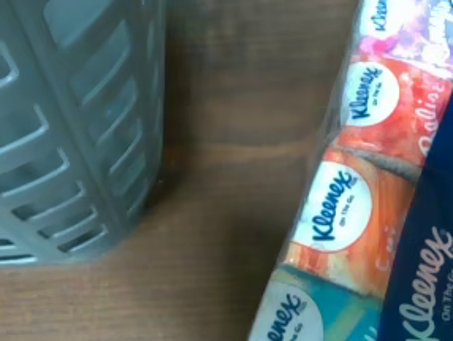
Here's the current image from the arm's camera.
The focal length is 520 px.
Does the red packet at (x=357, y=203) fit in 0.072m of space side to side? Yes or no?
Yes.

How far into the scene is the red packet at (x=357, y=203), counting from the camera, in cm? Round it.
Close to 20cm.

